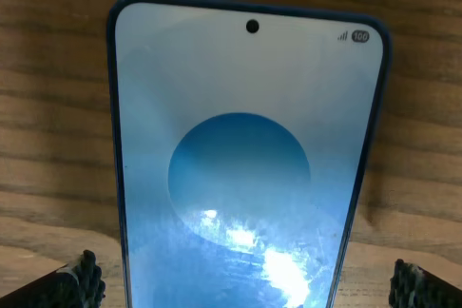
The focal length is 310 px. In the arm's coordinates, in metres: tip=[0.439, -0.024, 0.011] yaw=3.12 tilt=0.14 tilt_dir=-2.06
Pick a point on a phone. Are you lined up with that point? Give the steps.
Phone: at (247, 81)
Where the gripper would land: (244, 260)
Error right in the image ≈ 0.001 m
Error up in the image ≈ 0.059 m
Image right, in the arm's axes = (cos(yaw), sin(yaw)) = (cos(3.12), sin(3.12)) = (-1.000, 0.022)
Image up, in the arm's axes = (-sin(yaw), cos(yaw)) = (-0.022, -1.000)
Move = error right × image right + error up × image up = 0.001 × (-1.000, 0.022) + 0.059 × (-0.022, -1.000) = (-0.002, -0.059) m
Target = tip + move = (0.439, -0.024) + (-0.002, -0.059) = (0.437, -0.083) m
Distance to move = √((-0.002)² + (-0.059)²) = 0.059 m
Lined up (within 0.02 m)? 0.059 ≥ 0.02, so no
